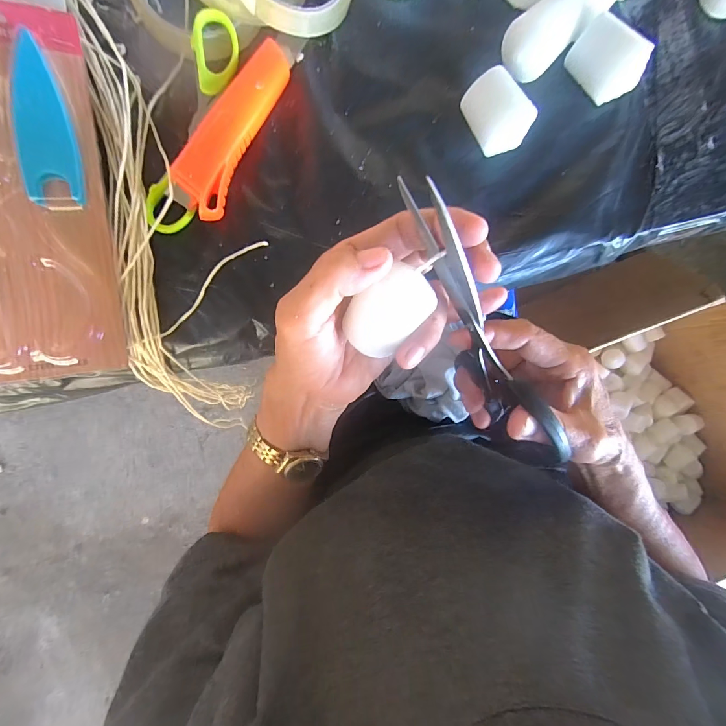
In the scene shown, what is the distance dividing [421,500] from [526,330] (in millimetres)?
129

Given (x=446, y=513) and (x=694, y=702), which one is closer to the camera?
(x=694, y=702)

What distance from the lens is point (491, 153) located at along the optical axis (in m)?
0.260

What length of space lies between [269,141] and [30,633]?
4.769ft

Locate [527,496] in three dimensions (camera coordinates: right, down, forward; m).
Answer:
(0.114, 0.092, 0.249)

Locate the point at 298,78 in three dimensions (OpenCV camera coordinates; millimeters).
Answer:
(-49, -215, 272)

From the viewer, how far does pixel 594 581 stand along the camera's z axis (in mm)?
186

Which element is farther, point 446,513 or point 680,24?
point 680,24

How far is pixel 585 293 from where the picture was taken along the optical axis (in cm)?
69.9

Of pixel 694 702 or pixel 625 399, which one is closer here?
pixel 694 702

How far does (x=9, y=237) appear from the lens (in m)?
0.227

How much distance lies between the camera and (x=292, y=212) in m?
0.267

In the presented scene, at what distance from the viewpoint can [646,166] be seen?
27.8 centimetres

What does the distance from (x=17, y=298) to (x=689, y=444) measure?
982mm

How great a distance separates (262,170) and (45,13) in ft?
0.537

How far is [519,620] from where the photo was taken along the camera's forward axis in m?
0.162

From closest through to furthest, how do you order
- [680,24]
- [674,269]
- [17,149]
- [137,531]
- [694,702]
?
1. [694,702]
2. [17,149]
3. [680,24]
4. [674,269]
5. [137,531]

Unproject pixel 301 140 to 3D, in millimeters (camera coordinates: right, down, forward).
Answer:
(-46, -166, 269)

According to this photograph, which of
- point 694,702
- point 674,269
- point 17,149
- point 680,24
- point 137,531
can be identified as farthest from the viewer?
point 137,531

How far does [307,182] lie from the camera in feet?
0.879

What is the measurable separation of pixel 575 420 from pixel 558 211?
0.164m

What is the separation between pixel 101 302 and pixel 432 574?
0.879 feet

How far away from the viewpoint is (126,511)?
98.1cm
